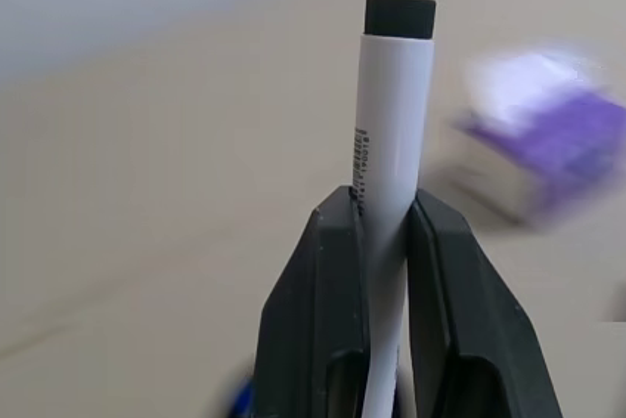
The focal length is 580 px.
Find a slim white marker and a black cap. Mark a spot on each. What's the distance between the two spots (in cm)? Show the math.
Slim white marker: pixel (396, 56), depth ≈ 11.5 cm
Black cap: pixel (396, 16), depth ≈ 11.4 cm
Offset in the image plane ≈ 0.8 cm
Depth offset = 11.5 - 11.4 = 0.1 cm
Total distance = √(offset in the image plane² + depth offset²) = √(0.8² + 0.1²) = 0.8 cm
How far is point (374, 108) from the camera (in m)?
0.119
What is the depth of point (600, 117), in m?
0.450
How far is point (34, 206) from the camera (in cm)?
62.6
